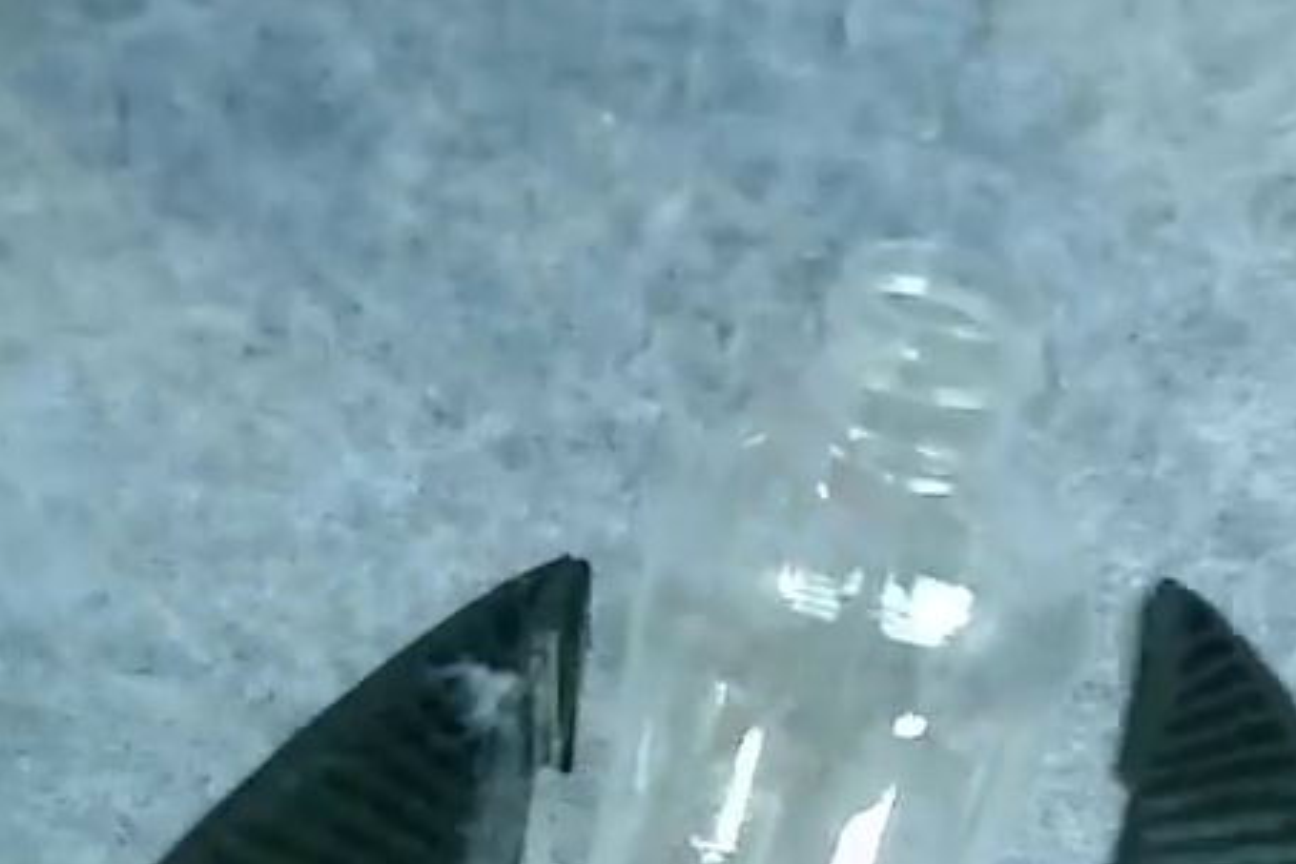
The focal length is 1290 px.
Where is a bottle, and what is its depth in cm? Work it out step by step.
Position in the image: (928, 582)
Edge pixels: (629, 622), (1060, 699)
Size in pixels = sqrt((1060 - 629)^2 + (699 - 622)^2) = 438 px
Actual size: about 5.1 cm
Distance = focal length * actual size / size in pixels = 1290 * 5.1 / 438 = 15.0 cm
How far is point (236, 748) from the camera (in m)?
0.168
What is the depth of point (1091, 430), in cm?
13.5
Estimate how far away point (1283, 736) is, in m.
0.099
